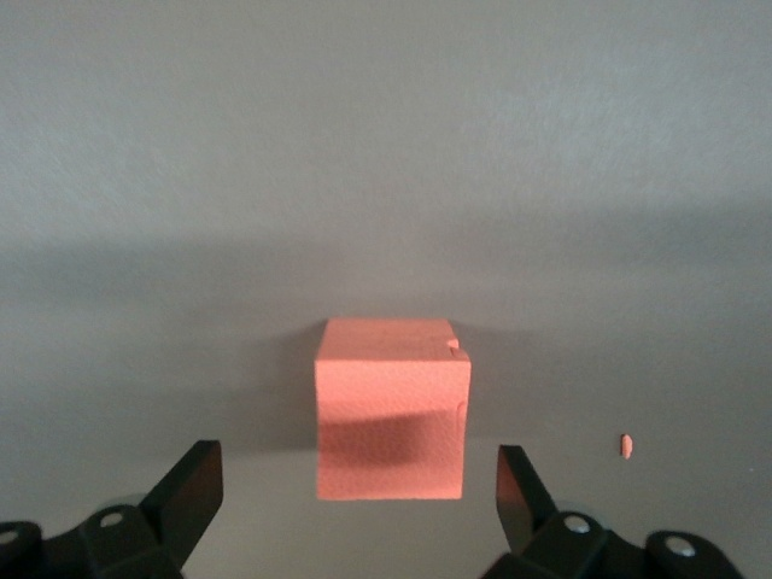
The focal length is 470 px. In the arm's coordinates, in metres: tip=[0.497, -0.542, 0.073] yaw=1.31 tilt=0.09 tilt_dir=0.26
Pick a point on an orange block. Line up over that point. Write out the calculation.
Orange block: at (393, 410)
Spot straight below the gripper: (360, 451)
Error right in the image ≈ 0.013 m
Error up in the image ≈ 0.016 m
Image right, in the arm's axes = (cos(yaw), sin(yaw)) = (cos(1.31), sin(1.31)) = (0.258, 0.966)
Image up, in the arm's axes = (-sin(yaw), cos(yaw)) = (-0.966, 0.258)
Move = error right × image right + error up × image up = 0.013 × (0.258, 0.966) + 0.016 × (-0.966, 0.258) = (-0.012, 0.017) m
Target = tip + move = (0.497, -0.542) + (-0.012, 0.017) = (0.485, -0.525) m
Distance to move = √((-0.012)² + 0.017²) = 0.021 m
Lined up to begin with (within 0.02 m)? 0.021 ≥ 0.02, so no
